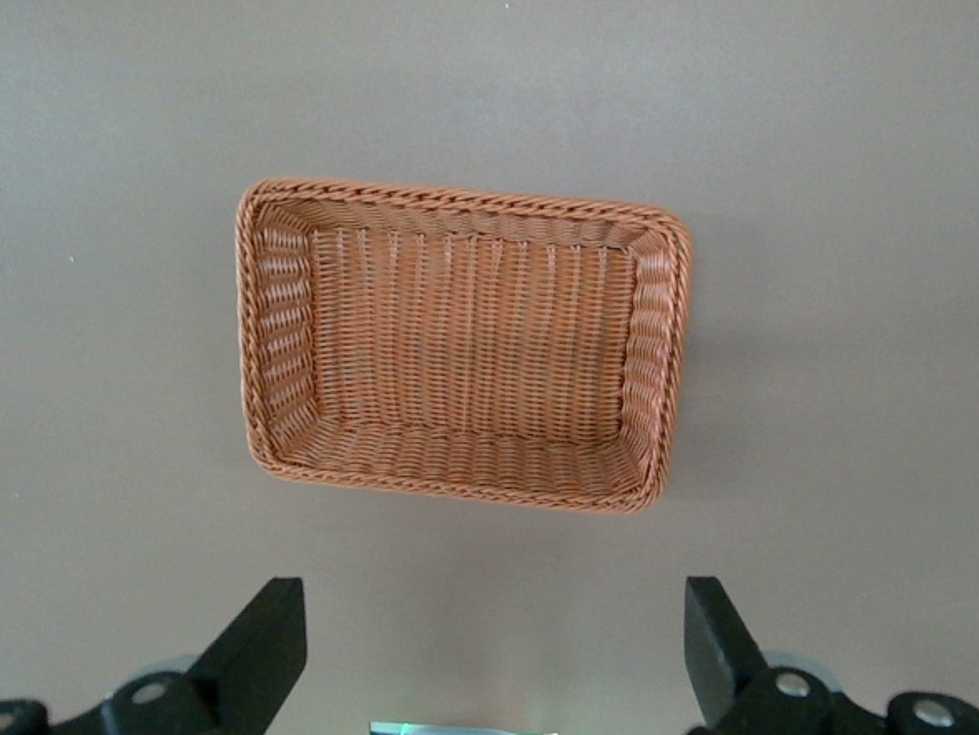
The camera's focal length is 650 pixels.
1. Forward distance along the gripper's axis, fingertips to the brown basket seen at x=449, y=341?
39.5 cm
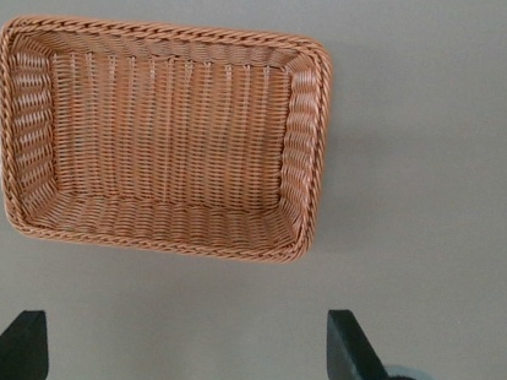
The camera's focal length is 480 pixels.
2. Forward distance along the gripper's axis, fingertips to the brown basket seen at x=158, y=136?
39.4 cm
